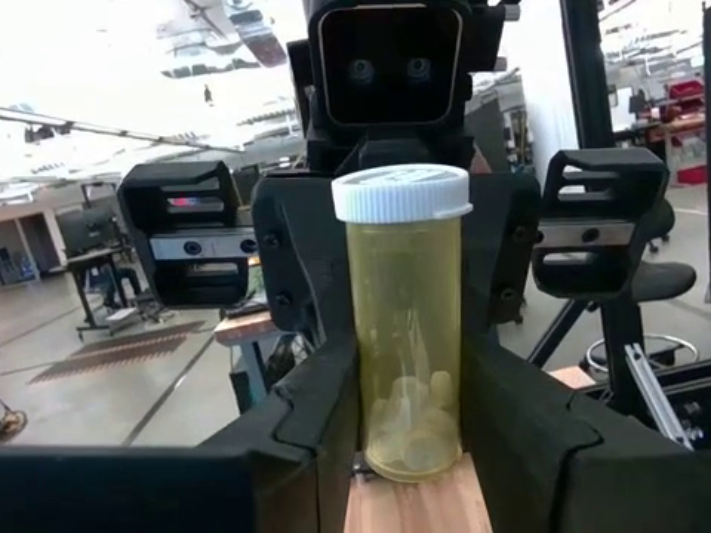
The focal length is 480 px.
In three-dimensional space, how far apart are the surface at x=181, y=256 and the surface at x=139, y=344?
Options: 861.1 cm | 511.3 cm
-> 511.3 cm
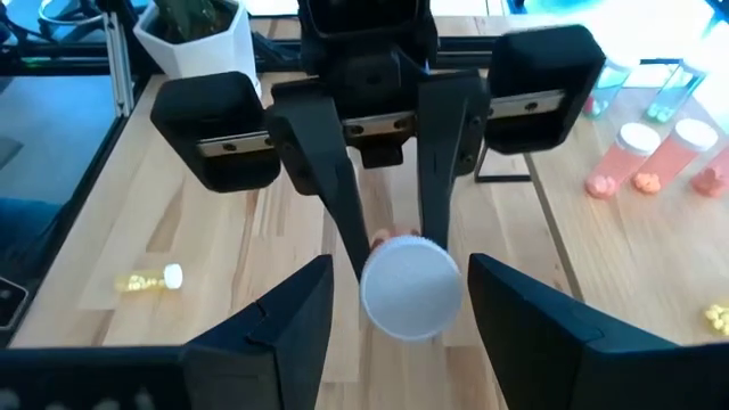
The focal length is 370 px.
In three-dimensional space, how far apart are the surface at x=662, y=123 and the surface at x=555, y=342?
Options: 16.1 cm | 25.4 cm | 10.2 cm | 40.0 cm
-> 40.0 cm
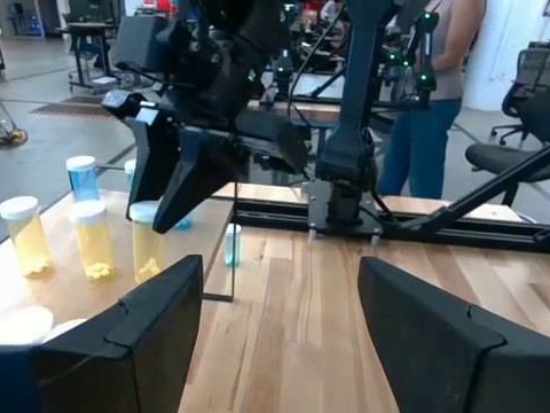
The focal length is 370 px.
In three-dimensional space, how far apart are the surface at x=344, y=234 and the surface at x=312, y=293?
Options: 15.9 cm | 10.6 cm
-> 15.9 cm
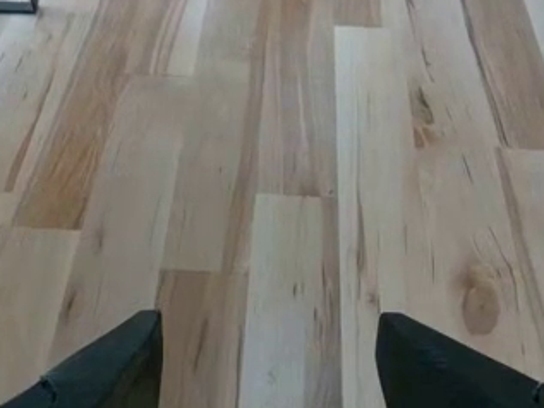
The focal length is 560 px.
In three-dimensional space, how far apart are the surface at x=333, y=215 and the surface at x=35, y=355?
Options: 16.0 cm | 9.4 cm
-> 16.0 cm
